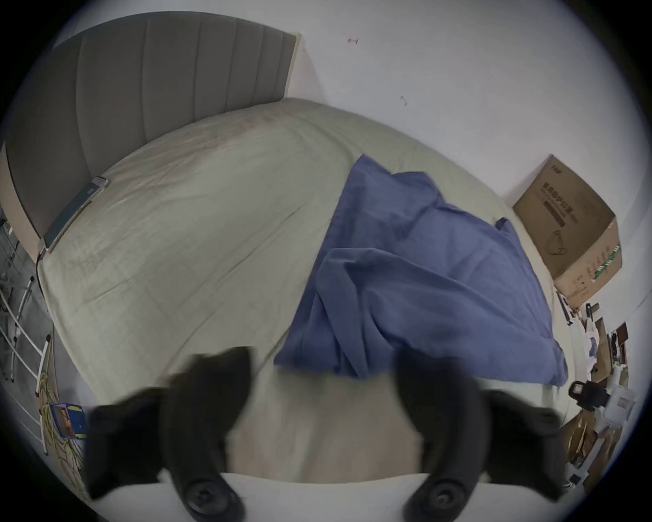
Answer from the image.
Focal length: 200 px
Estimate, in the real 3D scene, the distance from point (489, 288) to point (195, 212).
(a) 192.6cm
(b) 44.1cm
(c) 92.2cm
b
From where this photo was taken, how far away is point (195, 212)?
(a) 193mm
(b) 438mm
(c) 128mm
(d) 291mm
a
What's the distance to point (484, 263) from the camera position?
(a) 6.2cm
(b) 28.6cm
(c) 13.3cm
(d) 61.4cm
b
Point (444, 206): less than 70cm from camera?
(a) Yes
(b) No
a
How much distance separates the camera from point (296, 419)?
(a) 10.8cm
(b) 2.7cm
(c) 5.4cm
a
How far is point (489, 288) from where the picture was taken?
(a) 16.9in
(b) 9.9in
b
